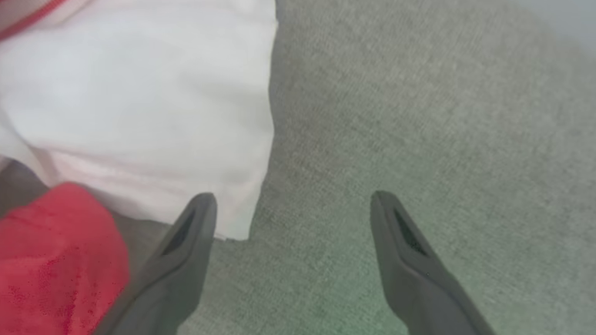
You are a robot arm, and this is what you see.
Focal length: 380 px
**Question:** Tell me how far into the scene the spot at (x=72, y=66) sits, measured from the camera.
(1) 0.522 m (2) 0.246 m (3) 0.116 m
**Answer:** (3)

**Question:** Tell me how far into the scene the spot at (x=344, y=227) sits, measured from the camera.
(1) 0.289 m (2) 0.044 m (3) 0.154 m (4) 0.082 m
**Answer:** (3)

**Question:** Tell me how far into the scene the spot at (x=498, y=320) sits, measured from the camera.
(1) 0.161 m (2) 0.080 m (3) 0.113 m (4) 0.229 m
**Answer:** (1)

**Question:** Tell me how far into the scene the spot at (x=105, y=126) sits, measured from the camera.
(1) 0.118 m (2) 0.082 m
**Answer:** (1)

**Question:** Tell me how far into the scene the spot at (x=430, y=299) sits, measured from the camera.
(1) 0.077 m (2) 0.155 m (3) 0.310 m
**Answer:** (1)

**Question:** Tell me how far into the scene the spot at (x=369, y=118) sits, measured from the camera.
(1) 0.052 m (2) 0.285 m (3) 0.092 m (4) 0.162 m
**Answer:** (4)

